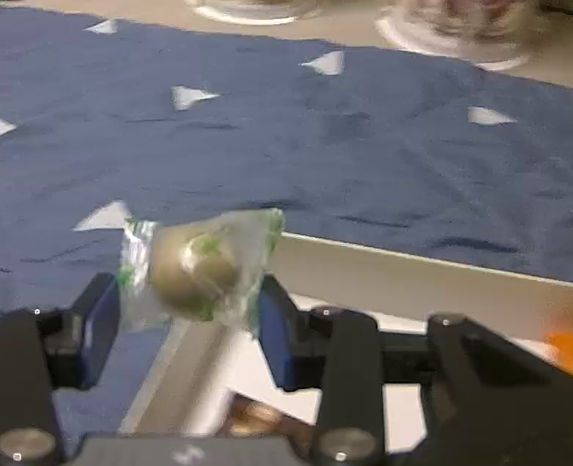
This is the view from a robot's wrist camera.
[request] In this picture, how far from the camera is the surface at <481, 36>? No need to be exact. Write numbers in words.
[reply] fifty-six centimetres
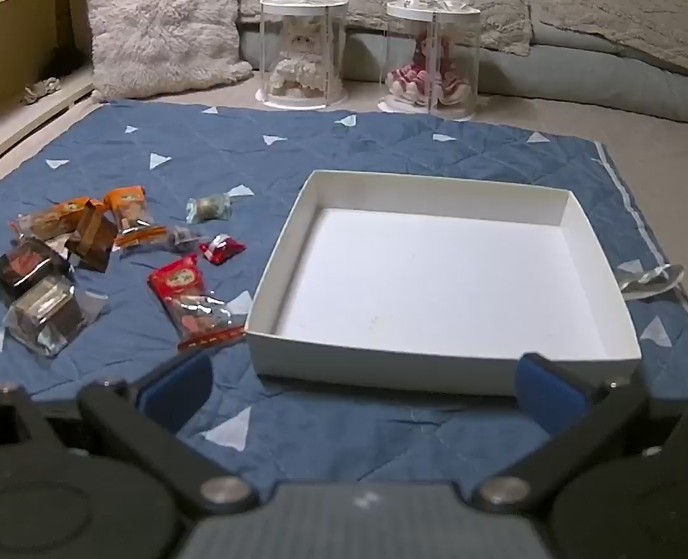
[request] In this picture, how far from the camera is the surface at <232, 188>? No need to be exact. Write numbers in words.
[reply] sixty-two centimetres
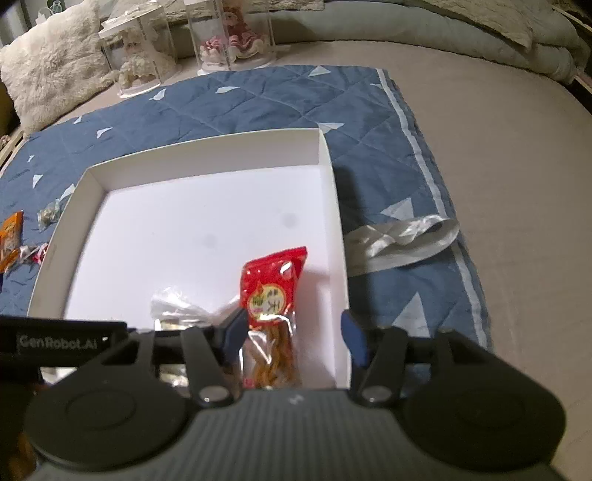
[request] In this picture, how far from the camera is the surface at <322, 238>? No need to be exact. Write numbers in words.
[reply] twenty-six centimetres
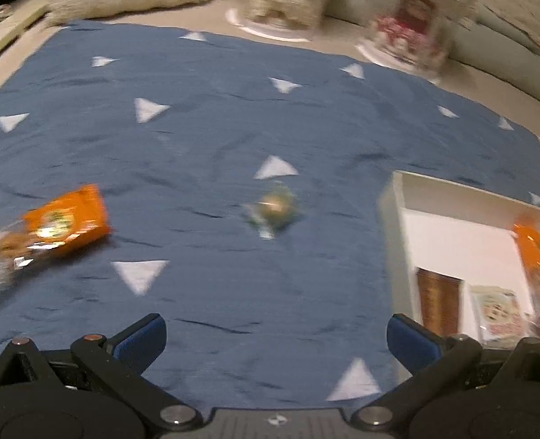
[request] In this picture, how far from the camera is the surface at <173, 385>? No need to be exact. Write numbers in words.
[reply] twenty-one centimetres
